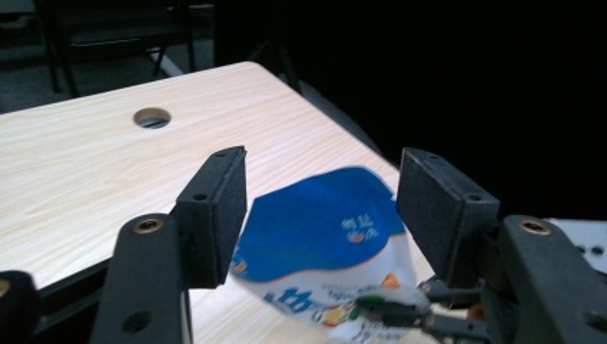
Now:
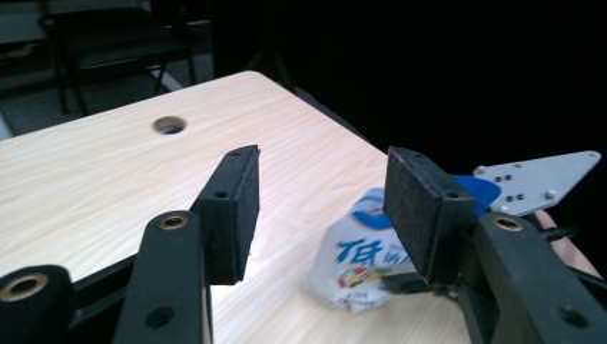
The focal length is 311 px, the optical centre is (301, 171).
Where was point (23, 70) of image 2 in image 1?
[15, 44]
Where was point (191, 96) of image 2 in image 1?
[181, 86]
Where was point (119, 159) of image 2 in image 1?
[90, 155]
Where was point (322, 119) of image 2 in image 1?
[324, 121]
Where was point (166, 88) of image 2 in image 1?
[165, 72]
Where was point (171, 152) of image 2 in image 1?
[150, 149]
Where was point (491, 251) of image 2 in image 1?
on the gripper
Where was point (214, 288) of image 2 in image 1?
hidden
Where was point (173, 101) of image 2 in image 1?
[161, 90]
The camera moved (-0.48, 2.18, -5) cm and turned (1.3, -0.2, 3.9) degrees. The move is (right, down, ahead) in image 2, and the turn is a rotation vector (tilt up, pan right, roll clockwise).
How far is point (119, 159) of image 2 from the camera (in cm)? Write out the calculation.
In image 1: (90, 155)
Lens distortion: small
With the camera's turn undone = (90, 155) rotated by (-1.3, 0.2, -3.9) degrees = (91, 176)
Shift in x = 91 - 119 = -28 px
Pixels from centre = 91 - 301 = -210 px
Depth = (focal length * move right - pixels from centre * move ahead) / shift = (311 * (-0.48) - (-210) * (-5)) / (-28) = (-149.28 - 1050) / (-28) = -1199.28 / (-28) = 42.8 cm
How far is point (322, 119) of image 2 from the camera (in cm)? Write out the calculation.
In image 1: (324, 121)
Lens distortion: small
With the camera's turn undone = (324, 121) rotated by (-1.3, 0.2, -3.9) degrees = (322, 127)
Shift in y = 127 - 119 = 8 px, too small to triangulate
Depth: about 58.5 cm
